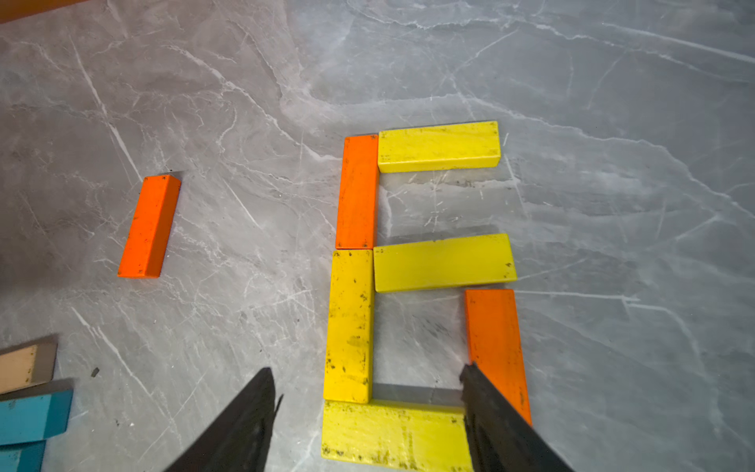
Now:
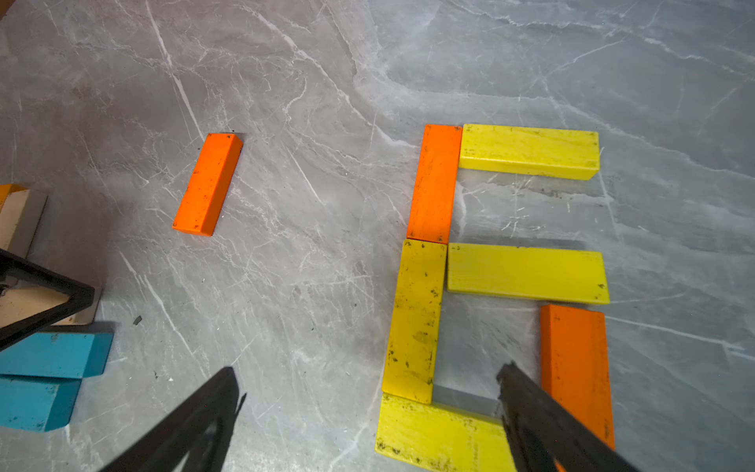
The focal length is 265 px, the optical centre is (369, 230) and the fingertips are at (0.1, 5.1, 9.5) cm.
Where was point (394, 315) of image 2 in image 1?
[329, 324]
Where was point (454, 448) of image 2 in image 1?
[391, 439]
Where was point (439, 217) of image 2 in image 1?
[362, 224]
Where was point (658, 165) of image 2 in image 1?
[556, 142]
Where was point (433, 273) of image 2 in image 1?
[361, 279]
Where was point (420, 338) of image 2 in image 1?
[354, 342]
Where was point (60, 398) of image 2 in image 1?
[24, 463]
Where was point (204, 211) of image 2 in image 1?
[147, 254]
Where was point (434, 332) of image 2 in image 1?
[366, 334]
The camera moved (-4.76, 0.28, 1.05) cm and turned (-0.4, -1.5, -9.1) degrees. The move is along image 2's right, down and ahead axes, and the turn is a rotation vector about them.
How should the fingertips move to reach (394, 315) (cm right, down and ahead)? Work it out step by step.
Match in image 1: (329, 324)
Lens distortion: small
Without the rotation = (329, 324) rotated by (0.4, 1.5, 9.1) degrees = (322, 315)
Parallax in x = 322 - 394 = -72 px
Pixels from centre = 322 - 369 = -47 px
Depth = (focal length * move right - pixels from centre * move ahead) / parallax = (265 * (-4.76) - (-47) * 1.05) / (-72) = (-1261.4 - (-49.35)) / (-72) = -1212.05 / (-72) = 16.8 cm
Right of the camera ~ 1.6 cm
Down from the camera ~ 5.0 cm
Offset = (right, down, depth) - fingertips = (1.6, 5.0, 16.8) - (0.1, 5.1, 9.5) = (1.5, -0.1, 7.3) cm
Is that point where the fingertips would close? no
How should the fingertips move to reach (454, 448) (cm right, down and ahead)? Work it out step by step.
Match in image 1: (391, 439)
Lens distortion: small
Without the rotation = (391, 439) rotated by (0.4, 1.5, 9.1) degrees = (365, 438)
Parallax in x = 365 - 454 = -89 px
Pixels from centre = 365 - 369 = -4 px
Depth = (focal length * move right - pixels from centre * move ahead) / parallax = (265 * (-4.76) - (-4) * 1.05) / (-89) = (-1261.4 - (-4.2)) / (-89) = -1257.2 / (-89) = 14.1 cm
Right of the camera ~ 4.6 cm
Down from the camera ~ 10.8 cm
Offset = (right, down, depth) - fingertips = (4.6, 10.8, 14.1) - (0.1, 5.1, 9.5) = (4.5, 5.7, 4.6) cm
Is that point where the fingertips would close? no
